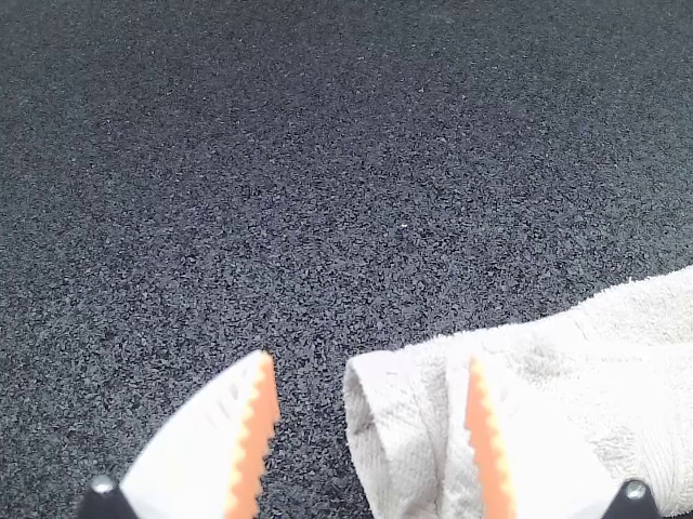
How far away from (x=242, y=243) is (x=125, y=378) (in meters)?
0.074

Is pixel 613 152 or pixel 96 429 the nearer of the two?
pixel 96 429

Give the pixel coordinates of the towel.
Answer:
(410, 422)

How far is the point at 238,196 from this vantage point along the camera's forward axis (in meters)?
0.252

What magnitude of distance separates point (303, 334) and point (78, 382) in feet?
0.302

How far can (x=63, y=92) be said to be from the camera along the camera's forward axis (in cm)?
29.0

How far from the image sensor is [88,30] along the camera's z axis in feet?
1.073

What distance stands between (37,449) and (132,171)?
0.139m

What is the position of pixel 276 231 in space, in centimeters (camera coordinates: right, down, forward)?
(-4.1, -1.6, 24.2)

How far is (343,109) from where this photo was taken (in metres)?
0.286

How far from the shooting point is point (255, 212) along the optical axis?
0.248 metres

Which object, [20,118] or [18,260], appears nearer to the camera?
[18,260]

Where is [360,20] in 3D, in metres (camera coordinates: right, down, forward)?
(-0.011, -0.152, 0.334)

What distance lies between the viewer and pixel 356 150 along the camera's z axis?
0.271 m

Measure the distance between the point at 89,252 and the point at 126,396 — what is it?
0.071 m

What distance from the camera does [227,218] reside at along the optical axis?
0.245 metres

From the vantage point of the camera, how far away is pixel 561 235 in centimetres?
25.1

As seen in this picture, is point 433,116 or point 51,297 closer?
point 51,297
